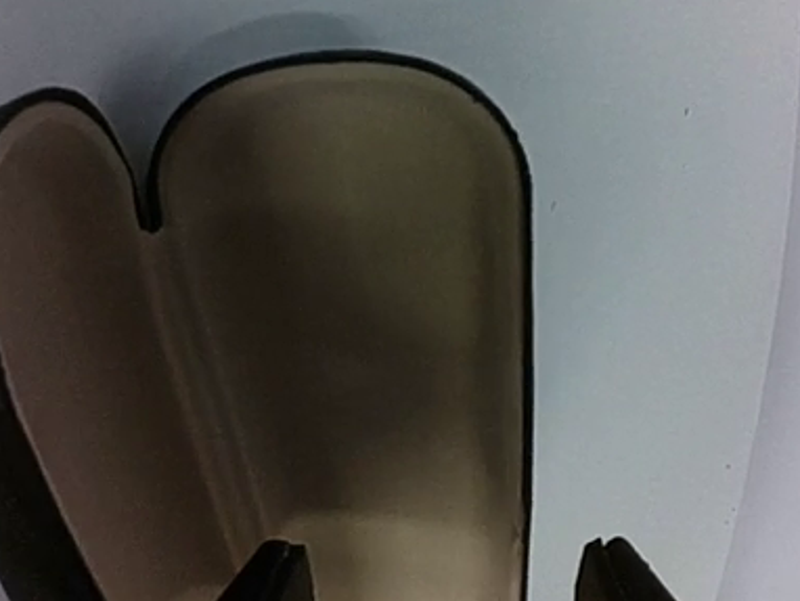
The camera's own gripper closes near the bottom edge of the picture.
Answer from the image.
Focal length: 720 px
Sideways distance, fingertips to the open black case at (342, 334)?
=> Left by 0.017 m
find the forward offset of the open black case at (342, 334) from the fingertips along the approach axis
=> 0.037 m
